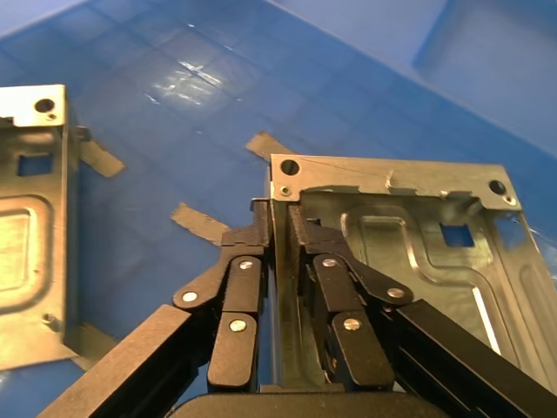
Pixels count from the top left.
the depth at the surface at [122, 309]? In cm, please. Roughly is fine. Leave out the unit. 19
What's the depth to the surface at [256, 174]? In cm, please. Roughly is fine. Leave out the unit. 25
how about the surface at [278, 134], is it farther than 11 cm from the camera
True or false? true
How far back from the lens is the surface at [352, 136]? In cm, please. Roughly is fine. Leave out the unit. 28
